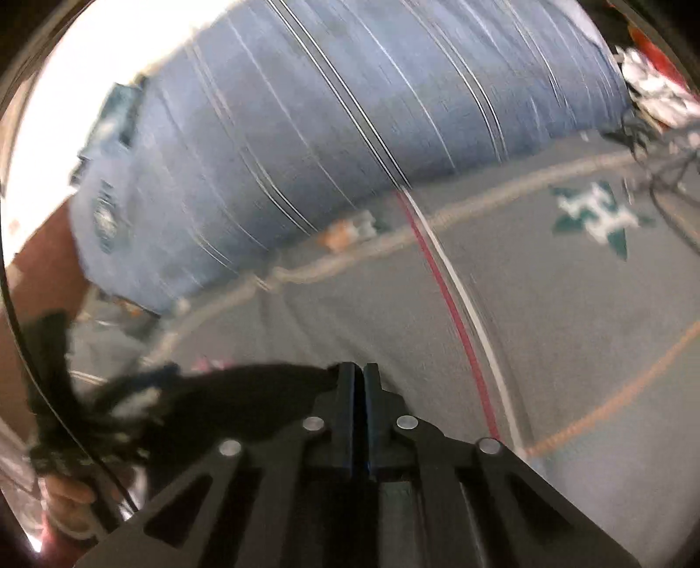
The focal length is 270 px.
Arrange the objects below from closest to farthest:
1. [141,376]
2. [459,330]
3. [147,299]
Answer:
1. [459,330]
2. [141,376]
3. [147,299]

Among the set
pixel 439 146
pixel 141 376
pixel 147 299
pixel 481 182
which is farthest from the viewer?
pixel 147 299

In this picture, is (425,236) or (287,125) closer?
(425,236)

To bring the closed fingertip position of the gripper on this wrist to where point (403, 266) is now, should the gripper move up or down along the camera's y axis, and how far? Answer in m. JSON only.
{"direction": "up", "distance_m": 0.063}

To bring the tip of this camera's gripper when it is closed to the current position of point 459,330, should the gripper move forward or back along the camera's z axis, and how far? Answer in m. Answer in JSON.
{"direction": "forward", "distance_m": 0.023}

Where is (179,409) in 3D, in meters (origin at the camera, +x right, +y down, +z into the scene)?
(-0.115, 0.071, 0.138)

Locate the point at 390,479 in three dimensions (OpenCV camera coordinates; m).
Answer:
(0.010, 0.050, 0.063)

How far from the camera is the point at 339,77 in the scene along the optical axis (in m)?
0.249

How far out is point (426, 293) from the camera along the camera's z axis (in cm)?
18.1

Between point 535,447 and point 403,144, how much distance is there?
33.1 centimetres

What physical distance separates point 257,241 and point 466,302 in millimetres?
330

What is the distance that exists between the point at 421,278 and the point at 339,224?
0.183 meters

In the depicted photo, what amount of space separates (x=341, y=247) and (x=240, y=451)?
0.791ft

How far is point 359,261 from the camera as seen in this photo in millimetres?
245

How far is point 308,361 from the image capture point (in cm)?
19.1

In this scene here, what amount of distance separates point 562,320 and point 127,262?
0.675 metres

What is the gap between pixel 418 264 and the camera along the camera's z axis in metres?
0.204

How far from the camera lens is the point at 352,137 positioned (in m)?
0.292

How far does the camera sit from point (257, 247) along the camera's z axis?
396 mm

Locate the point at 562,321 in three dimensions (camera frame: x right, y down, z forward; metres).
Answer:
(0.117, 0.012, 0.120)

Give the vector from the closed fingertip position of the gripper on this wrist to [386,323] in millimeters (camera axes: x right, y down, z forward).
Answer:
(20, -21, 52)

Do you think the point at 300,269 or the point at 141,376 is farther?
the point at 300,269

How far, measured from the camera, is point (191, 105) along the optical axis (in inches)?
10.68

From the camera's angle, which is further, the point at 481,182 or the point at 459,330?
the point at 481,182

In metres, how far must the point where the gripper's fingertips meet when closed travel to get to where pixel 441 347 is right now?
0.054

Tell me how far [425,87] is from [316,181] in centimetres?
19.2

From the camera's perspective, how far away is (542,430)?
95mm
